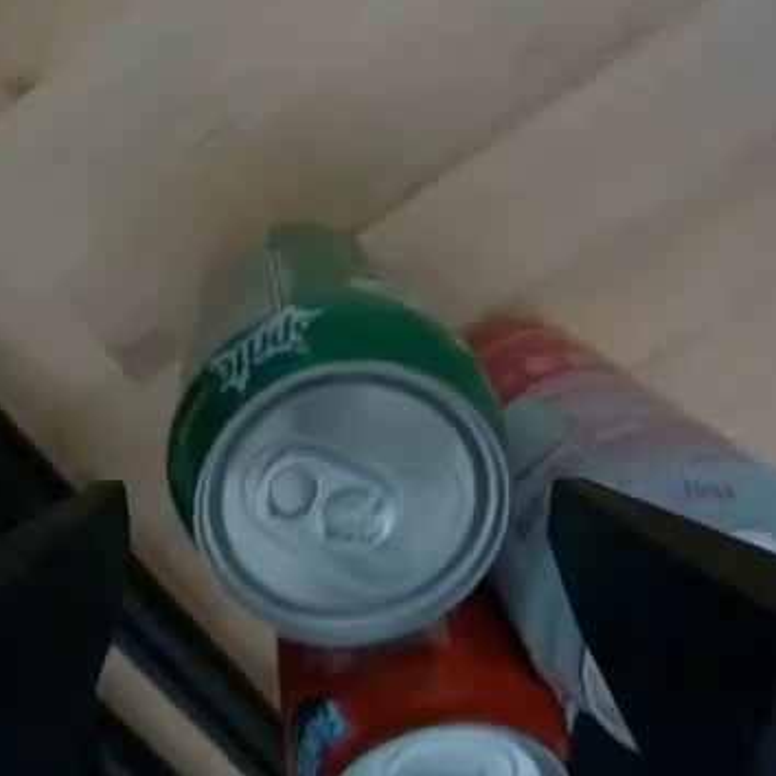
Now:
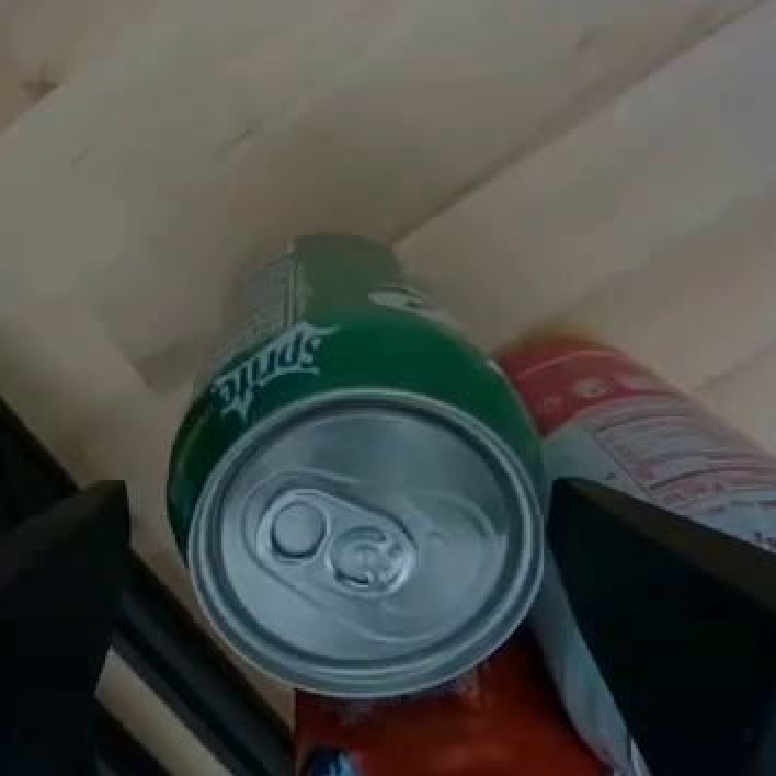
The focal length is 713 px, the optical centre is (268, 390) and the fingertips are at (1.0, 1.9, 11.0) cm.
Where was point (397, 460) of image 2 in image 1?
[379, 427]
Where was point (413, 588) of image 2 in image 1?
[394, 541]
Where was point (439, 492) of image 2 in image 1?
[415, 454]
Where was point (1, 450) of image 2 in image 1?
out of view
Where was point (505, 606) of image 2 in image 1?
[474, 553]
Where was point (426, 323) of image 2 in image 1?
[400, 305]
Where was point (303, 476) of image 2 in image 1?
[296, 444]
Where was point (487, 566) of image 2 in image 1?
[459, 518]
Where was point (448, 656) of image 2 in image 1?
[424, 602]
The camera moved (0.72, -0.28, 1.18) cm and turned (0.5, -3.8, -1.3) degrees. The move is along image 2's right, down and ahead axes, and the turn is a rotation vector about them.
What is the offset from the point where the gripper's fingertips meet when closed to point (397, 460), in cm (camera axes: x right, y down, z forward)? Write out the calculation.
Match in image 1: (379, 427)
Lens distortion: small
Corrected for the turn = (379, 427) rotated by (-0.5, 3.8, 1.3) degrees = (427, 437)
Parallax in x = 427 - 397 = 30 px
Pixels from centre = 427 - 268 = 159 px
Depth = (focal length × move right - pixels from centre × move ahead) / parallax = (713 × 0.72 - 159 × 1.18) / 30 = (513.36 - 187.62) / 30 = 325.74 / 30 = 10.9 cm
Right of the camera = (x - centre x) × depth / focal length = (397 - 268) × 10.9 / 713 = 2.0 cm
Down from the camera = (y - centre y) × depth / focal length = (460 - 390) × 10.9 / 713 = 1.1 cm
From the fingertips = (right, down, depth) - fingertips = (2.0, 1.1, 10.9) - (1.0, 1.9, 11.0) = (1.0, -0.8, -0.1) cm
Is that point where the fingertips would close? yes
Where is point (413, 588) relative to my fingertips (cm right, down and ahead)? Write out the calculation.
Match in image 1: (394, 541)
Lens distortion: small
Corrected for the turn = (394, 541) rotated by (-0.5, 3.8, 1.3) degrees = (440, 553)
Parallax in y = 553 - 588 = -35 px
Pixels from centre = 553 - 390 = 163 px
Depth = (focal length × move down - pixels from centre × move ahead) / parallax = (713 × (-0.28) - 163 × 1.18) / (-35) = (-199.64 - 192.34) / (-35) = -391.98 / (-35) = 11.2 cm
Right of the camera = (x - centre x) × depth / focal length = (413 - 268) × 11.2 / 713 = 2.3 cm
Down from the camera = (y - centre y) × depth / focal length = (588 - 390) × 11.2 / 713 = 3.1 cm
From the fingertips = (right, down, depth) - fingertips = (2.3, 3.1, 11.2) - (1.0, 1.9, 11.0) = (1.3, 1.2, 0.2) cm
Is that point where the fingertips would close? maybe
